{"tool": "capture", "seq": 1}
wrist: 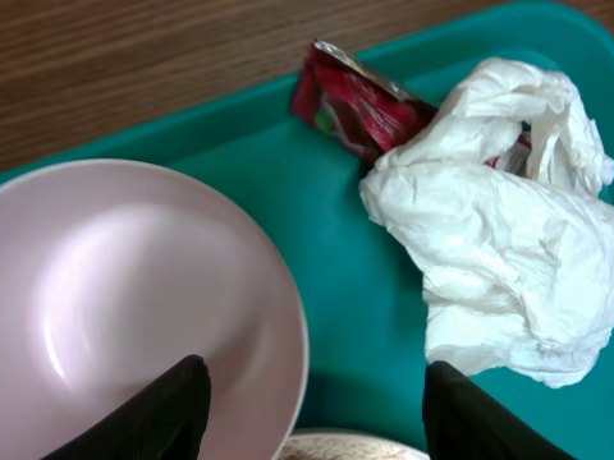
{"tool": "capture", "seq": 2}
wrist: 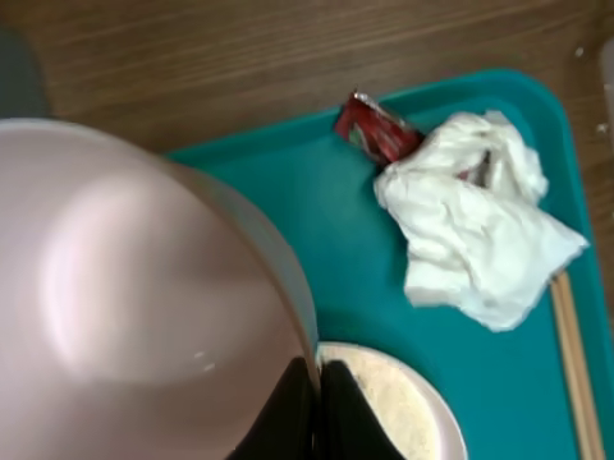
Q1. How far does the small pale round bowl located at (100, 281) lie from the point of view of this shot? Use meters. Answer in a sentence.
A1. The camera sees the small pale round bowl located at (100, 281) at a depth of 0.132 metres.

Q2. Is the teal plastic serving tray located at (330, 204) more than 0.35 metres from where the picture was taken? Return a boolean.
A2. false

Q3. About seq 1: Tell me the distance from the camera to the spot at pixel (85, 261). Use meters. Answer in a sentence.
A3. The depth at the spot at pixel (85, 261) is 0.160 metres.

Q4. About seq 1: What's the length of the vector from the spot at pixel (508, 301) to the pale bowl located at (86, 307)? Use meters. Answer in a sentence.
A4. The actual distance between the spot at pixel (508, 301) and the pale bowl located at (86, 307) is close to 0.160 metres.

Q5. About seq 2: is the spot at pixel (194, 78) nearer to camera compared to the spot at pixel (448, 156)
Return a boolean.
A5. false

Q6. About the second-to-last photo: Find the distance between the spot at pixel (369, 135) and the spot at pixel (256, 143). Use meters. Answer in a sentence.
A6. The spot at pixel (256, 143) lies at a distance from the spot at pixel (369, 135) of about 0.051 metres.

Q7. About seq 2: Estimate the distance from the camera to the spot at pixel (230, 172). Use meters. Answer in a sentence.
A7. The z-distance from the camera to the spot at pixel (230, 172) is 0.264 metres.

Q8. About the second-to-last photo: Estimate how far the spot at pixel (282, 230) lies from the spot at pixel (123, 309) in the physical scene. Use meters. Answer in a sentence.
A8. The spot at pixel (123, 309) and the spot at pixel (282, 230) are 0.071 metres apart.

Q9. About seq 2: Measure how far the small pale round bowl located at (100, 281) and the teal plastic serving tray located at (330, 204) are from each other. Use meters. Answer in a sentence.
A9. Measured in 3D, the distance from the small pale round bowl located at (100, 281) to the teal plastic serving tray located at (330, 204) is 0.160 metres.

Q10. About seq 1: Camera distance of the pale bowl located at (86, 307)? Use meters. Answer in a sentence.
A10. The distance from the camera to the pale bowl located at (86, 307) is 0.164 metres.

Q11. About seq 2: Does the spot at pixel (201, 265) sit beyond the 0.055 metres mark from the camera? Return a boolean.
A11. true

